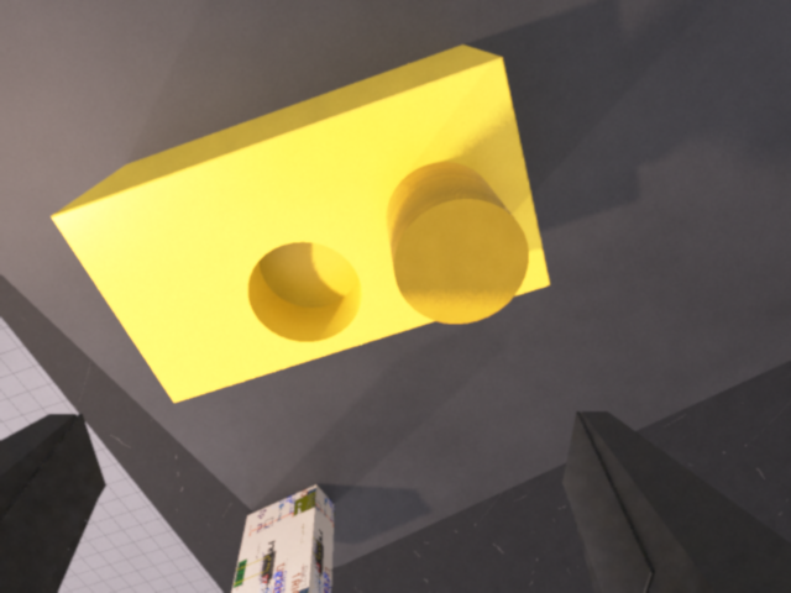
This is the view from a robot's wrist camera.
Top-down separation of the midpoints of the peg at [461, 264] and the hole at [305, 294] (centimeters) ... 5.1 cm
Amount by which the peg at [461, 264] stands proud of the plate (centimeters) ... 3.6 cm
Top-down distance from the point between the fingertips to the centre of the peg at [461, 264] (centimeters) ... 3.3 cm
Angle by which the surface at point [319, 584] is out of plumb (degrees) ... 0 deg
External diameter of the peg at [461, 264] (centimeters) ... 3.5 cm
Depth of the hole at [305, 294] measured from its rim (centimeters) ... 2.5 cm
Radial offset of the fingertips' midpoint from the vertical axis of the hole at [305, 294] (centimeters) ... 2.1 cm
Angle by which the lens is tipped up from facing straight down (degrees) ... 28 deg
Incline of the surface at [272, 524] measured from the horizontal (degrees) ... 90 deg
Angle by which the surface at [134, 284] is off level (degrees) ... 0 deg
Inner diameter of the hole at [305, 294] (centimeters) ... 3.8 cm
